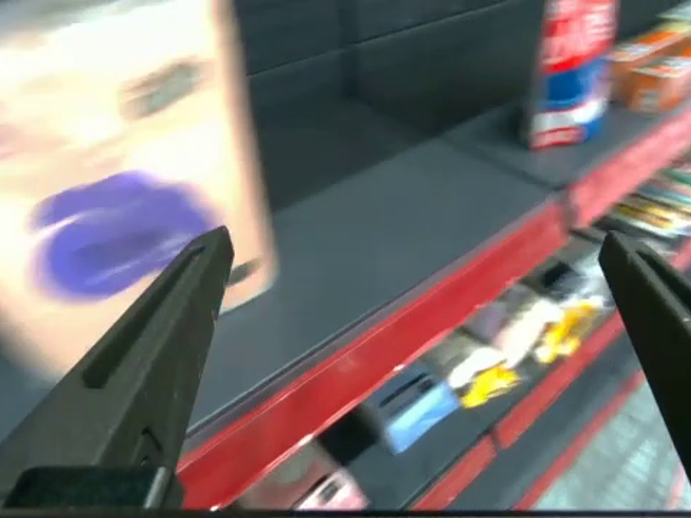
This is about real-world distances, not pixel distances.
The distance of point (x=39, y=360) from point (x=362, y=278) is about 19.9 centimetres.
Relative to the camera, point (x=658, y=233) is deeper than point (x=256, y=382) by 63.9 centimetres.
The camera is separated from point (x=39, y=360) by 28.6 centimetres.
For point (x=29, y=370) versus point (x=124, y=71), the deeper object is point (x=29, y=370).
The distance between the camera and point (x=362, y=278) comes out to 33.3 centimetres.
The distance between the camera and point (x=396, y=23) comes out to 59.9 centimetres.
